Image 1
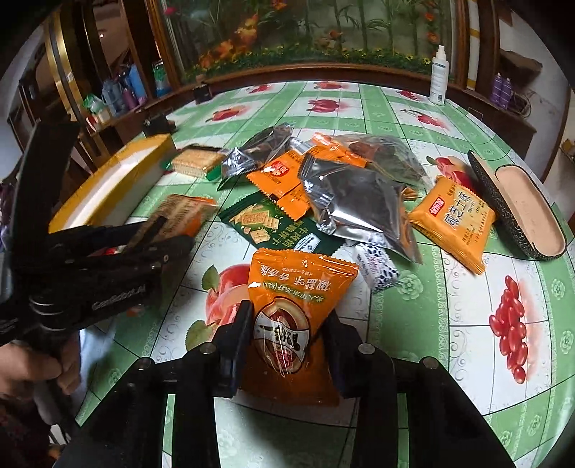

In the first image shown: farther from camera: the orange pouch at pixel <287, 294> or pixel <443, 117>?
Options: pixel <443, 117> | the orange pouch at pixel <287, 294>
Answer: pixel <443, 117>
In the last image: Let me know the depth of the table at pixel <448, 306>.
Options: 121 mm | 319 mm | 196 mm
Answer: 121 mm
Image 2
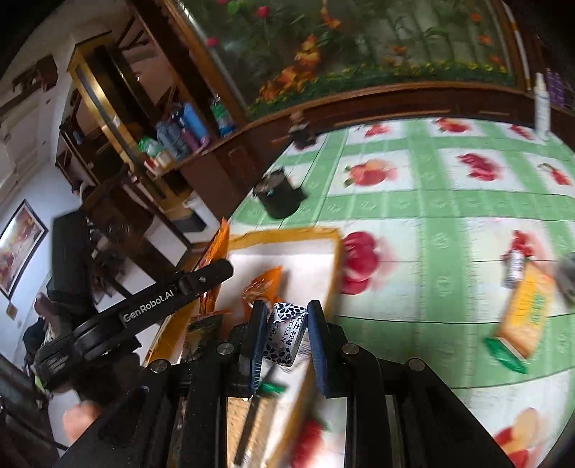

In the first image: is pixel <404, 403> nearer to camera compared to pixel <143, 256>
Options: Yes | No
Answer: Yes
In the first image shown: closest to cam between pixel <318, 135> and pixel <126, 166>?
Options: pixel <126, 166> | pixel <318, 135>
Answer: pixel <318, 135>
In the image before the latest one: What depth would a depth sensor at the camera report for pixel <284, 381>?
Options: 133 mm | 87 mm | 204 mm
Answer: 87 mm
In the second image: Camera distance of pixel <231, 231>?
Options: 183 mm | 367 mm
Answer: 367 mm
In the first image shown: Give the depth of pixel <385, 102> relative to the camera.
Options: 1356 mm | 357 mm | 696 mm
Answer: 357 mm
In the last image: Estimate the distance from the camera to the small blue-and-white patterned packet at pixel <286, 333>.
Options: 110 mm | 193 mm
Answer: 110 mm
